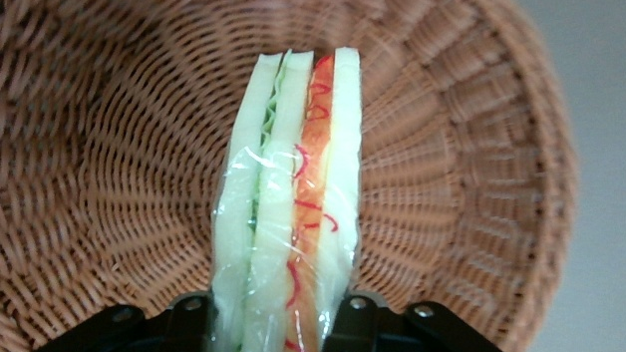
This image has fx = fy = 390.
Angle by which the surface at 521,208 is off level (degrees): 65
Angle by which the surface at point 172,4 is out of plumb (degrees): 37
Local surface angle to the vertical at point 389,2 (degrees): 34
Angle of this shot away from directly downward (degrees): 10
